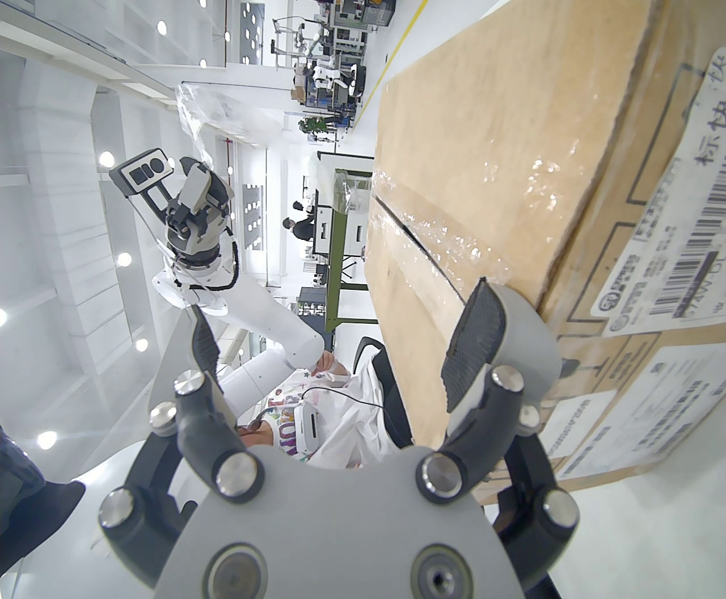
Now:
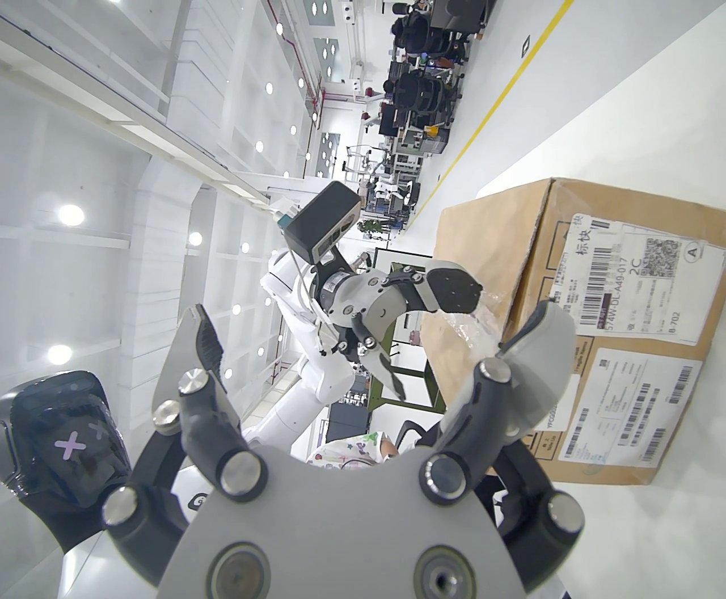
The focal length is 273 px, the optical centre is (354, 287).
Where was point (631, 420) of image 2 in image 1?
[659, 424]
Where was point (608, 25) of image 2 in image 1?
out of view
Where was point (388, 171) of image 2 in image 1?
[327, 52]
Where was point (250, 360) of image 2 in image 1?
hidden
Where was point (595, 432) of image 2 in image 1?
[609, 447]
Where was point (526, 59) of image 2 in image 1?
out of view
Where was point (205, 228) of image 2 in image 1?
[115, 145]
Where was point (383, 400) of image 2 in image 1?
[340, 320]
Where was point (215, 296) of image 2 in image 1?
[150, 226]
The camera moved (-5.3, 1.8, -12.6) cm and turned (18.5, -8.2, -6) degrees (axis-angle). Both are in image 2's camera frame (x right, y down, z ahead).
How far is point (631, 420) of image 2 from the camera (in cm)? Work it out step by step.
In image 1: (659, 424)
Lens distortion: too large to triangulate
Depth by eye ≈ 19.7 cm
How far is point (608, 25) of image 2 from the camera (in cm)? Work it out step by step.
In image 1: out of view, so can't triangulate
Depth by eye ≈ 107.7 cm
